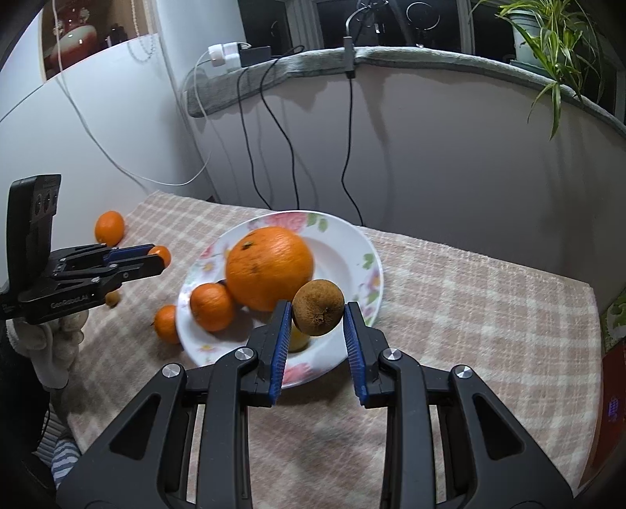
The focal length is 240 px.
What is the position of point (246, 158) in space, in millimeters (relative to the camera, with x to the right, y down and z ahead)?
(-156, -204, 511)

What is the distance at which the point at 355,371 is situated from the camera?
0.257 feet

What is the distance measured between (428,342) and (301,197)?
0.42 m

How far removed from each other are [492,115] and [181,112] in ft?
2.15

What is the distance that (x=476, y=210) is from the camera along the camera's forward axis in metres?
0.34

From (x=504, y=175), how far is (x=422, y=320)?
0.29m

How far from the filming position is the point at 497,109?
0.716ft

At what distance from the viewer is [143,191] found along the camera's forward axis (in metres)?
0.45

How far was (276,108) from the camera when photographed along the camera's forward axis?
388 mm

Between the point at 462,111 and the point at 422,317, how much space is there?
28.5 cm

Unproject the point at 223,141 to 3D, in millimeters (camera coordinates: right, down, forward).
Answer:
(-216, -251, 502)

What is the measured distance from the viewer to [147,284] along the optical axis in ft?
0.84

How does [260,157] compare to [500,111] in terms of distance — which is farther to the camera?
[260,157]

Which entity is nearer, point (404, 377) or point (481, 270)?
point (404, 377)

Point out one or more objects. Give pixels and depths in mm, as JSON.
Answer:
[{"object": "orange", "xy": [110, 227], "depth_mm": 322}, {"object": "mandarin", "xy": [166, 324], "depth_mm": 174}, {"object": "brown kiwi", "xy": [317, 309], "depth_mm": 109}, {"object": "plate", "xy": [351, 243], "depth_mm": 213}]

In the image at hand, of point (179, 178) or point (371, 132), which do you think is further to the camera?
point (179, 178)

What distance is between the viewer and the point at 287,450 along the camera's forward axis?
12.0 centimetres

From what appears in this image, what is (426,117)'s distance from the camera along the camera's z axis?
28.7 centimetres
